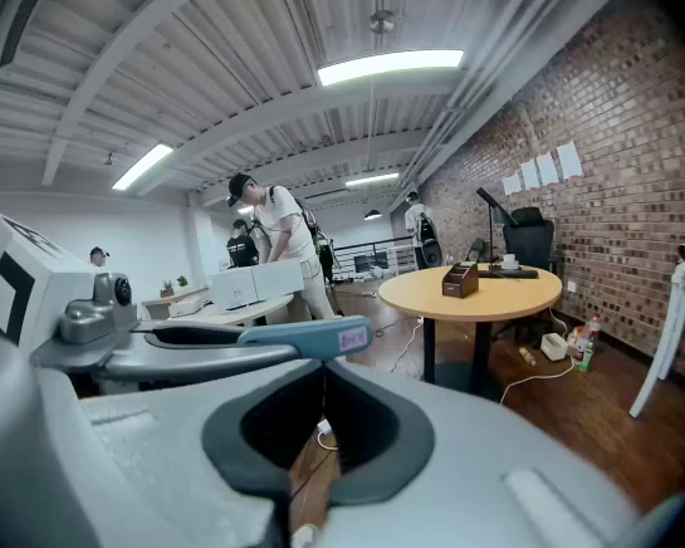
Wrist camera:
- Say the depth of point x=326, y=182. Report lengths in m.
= 4.9
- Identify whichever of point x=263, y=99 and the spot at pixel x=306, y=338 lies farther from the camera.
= point x=263, y=99
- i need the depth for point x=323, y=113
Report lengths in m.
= 2.3
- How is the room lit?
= It is lit by bright, long lights on the ceiling.
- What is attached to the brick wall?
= A row of white paper sheets is attached to the brick wall.
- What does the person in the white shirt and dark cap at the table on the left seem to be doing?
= They seem to be leaning over and handling a white box on the table.
